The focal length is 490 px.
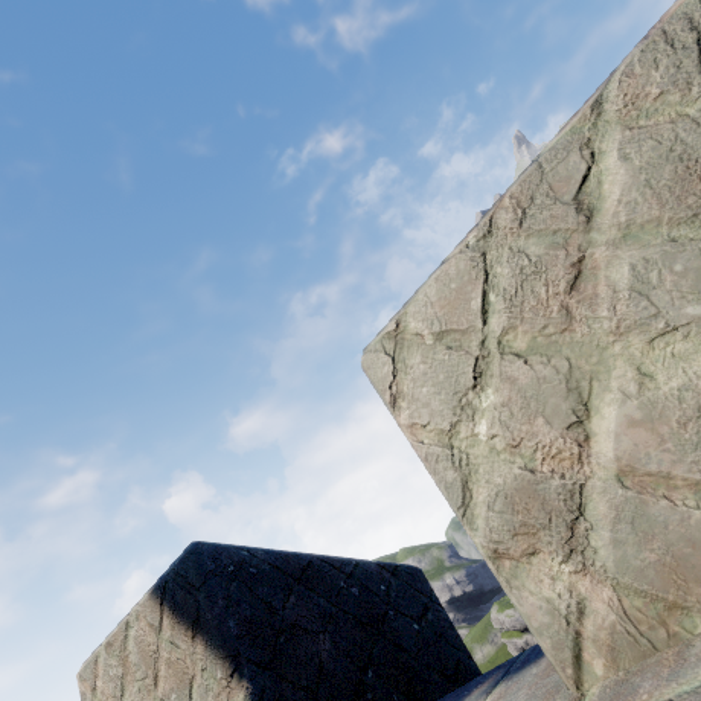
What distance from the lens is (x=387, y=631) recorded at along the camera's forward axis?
2379 millimetres

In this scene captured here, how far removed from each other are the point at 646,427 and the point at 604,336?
208mm

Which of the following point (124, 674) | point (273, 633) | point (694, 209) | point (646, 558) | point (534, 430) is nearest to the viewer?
point (694, 209)

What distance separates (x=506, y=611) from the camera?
66.4 metres

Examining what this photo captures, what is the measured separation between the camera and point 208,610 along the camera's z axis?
2.01 m

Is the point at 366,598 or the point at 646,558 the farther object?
the point at 366,598

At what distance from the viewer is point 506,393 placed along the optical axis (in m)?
1.21

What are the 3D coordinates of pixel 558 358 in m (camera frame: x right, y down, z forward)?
(0.49, 0.02, 1.13)

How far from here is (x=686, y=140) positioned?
3.12 ft

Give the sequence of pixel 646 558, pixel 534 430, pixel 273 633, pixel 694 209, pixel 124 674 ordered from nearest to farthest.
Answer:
pixel 694 209 < pixel 646 558 < pixel 534 430 < pixel 273 633 < pixel 124 674

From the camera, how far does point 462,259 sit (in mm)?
1292

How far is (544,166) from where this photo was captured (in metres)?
1.14

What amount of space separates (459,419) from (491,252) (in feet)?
1.47

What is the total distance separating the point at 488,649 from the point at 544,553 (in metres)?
86.9

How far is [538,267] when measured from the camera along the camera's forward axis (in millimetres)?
1155

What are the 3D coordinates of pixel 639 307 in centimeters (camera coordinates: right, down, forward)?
(62, -10, 101)

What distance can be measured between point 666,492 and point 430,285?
73 centimetres

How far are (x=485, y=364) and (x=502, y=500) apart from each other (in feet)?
1.10

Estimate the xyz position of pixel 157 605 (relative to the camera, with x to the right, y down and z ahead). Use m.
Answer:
(-0.82, 1.09, 2.25)

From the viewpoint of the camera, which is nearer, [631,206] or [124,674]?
[631,206]

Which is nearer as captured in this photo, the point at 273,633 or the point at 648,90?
the point at 648,90

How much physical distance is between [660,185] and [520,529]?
844 millimetres

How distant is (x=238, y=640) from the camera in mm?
1963
